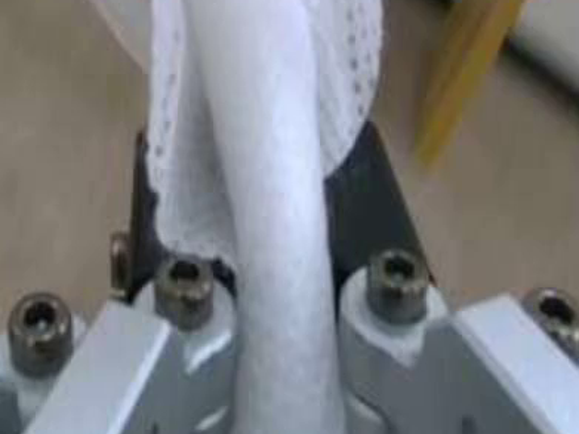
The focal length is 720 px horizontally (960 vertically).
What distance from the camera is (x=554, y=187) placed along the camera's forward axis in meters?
1.15

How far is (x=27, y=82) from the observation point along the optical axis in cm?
69.6

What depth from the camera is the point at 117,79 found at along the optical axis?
2.531 ft

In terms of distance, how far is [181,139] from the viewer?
113 mm

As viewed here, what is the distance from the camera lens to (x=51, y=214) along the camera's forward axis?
61.7 cm

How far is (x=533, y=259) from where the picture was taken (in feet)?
3.26

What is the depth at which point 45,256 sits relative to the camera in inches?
23.12
